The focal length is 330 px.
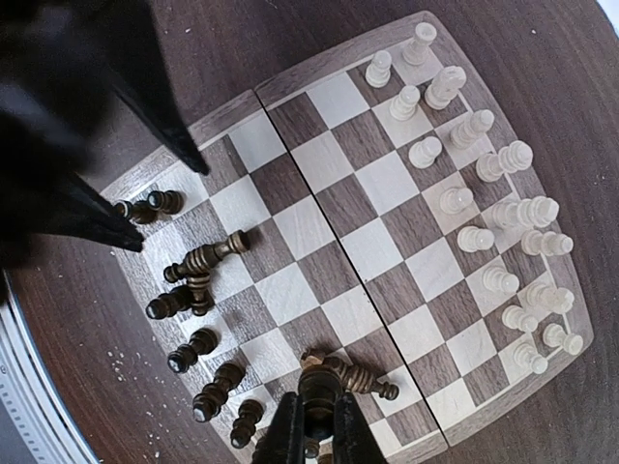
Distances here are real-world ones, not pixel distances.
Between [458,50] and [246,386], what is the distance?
27.4 centimetres

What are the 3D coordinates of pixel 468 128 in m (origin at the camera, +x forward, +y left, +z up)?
(0.167, -0.088, 0.058)

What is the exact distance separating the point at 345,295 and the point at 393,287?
0.03 meters

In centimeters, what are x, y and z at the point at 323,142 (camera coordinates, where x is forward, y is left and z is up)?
(19.7, -0.6, 5.3)

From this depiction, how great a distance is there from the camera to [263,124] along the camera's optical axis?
199 millimetres

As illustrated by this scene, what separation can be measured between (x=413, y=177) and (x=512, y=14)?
0.660 ft

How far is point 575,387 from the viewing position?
208 millimetres

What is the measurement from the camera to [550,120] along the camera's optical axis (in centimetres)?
21.2

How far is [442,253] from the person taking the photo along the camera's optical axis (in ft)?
0.63

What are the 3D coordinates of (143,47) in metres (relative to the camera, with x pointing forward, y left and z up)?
(0.080, 0.052, 0.055)

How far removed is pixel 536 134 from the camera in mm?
213

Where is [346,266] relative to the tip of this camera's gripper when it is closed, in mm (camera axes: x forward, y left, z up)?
(103, -18, 32)

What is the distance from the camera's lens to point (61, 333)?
23.5 centimetres

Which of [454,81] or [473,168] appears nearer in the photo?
[454,81]

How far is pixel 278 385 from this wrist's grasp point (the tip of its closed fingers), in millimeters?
118

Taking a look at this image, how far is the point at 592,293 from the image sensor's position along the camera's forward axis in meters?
0.21

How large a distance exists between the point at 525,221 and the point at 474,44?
6.21 inches

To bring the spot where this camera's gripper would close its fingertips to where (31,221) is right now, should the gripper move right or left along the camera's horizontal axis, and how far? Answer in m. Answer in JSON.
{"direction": "left", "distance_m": 0.094}

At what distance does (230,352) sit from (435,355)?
5.23 inches

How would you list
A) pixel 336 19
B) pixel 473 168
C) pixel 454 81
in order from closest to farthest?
pixel 454 81 → pixel 473 168 → pixel 336 19

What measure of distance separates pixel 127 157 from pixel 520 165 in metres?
0.27

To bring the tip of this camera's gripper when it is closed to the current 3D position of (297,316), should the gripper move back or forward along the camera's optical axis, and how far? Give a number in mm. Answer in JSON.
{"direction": "forward", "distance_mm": 105}

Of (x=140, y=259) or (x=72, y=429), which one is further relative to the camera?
(x=72, y=429)

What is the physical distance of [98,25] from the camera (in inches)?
2.56

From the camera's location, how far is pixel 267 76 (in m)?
0.23

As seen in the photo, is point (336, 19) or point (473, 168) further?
point (336, 19)

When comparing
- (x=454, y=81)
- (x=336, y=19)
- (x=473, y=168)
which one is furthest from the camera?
(x=336, y=19)
